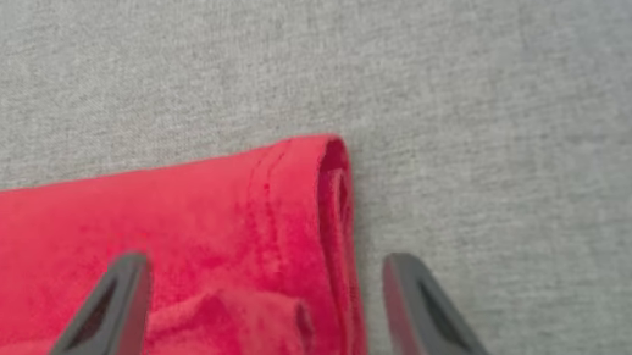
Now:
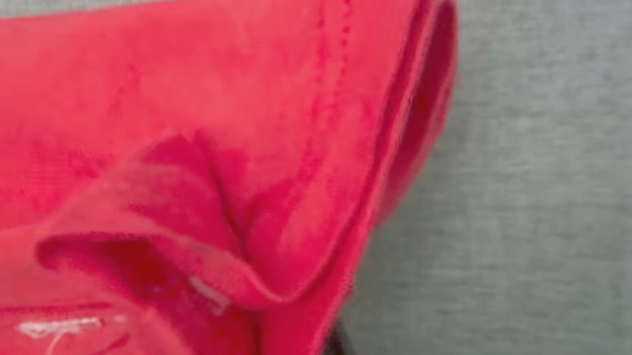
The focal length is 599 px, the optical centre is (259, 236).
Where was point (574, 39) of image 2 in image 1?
[616, 72]
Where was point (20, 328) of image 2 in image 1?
out of view
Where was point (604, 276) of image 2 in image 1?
out of view
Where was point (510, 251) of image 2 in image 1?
[600, 265]
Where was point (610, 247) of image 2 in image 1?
out of view
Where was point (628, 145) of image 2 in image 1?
out of view
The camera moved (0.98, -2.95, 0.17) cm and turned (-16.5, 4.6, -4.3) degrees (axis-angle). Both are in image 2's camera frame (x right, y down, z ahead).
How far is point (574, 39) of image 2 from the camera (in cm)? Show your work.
Match in image 1: (616, 72)
Lens distortion: small
Without the rotation = (616, 72) rotated by (16.5, -4.6, 4.3) degrees = (611, -92)
Shift in y = -92 − 39 = -131 px
Pixels from centre = -92 − 236 = -328 px
Depth = (focal length × move down − pixels from centre × move ahead) / shift = (599 × (-2.95) − (-328) × 0.17) / (-131) = (-1767.05 − (-55.76)) / (-131) = -1711.29 / (-131) = 13.1 cm
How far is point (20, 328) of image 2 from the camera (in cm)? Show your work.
Match in image 1: out of view, so can't triangulate
Depth by eye ≈ 15.5 cm
